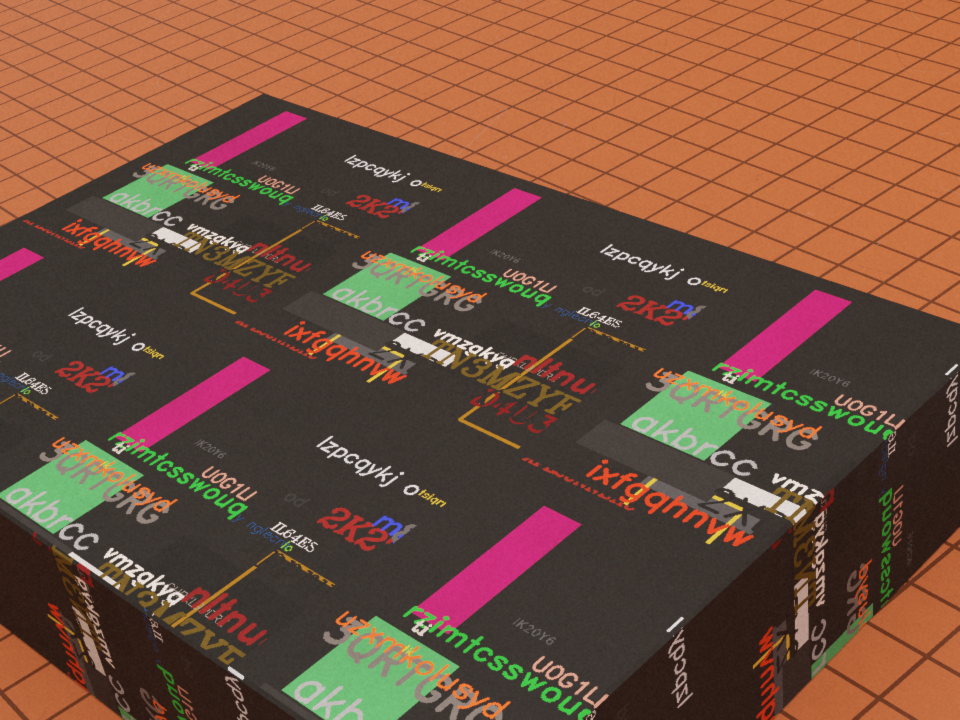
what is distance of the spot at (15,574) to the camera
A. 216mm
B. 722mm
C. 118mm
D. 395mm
D
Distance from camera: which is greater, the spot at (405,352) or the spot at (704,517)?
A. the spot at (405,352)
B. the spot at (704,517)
A
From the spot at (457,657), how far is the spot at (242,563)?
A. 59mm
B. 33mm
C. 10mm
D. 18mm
A
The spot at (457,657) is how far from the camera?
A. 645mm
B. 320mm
B
